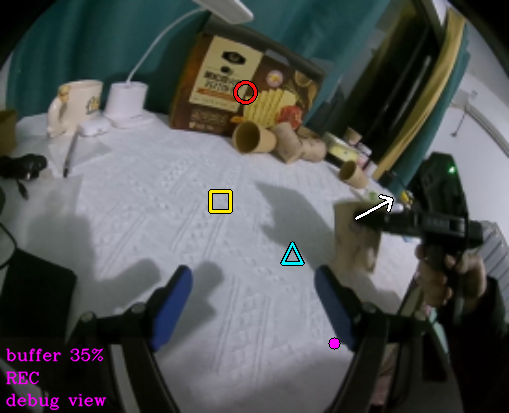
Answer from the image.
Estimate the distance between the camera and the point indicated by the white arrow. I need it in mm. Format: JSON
{"result_mm": 443}
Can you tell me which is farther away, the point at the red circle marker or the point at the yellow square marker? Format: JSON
{"result": "point at the red circle marker"}
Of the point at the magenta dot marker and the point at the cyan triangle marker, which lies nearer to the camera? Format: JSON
{"result": "point at the magenta dot marker"}
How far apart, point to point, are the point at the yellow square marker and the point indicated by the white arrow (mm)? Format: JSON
{"result_mm": 470}
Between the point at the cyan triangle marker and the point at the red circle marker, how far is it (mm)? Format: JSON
{"result_mm": 339}
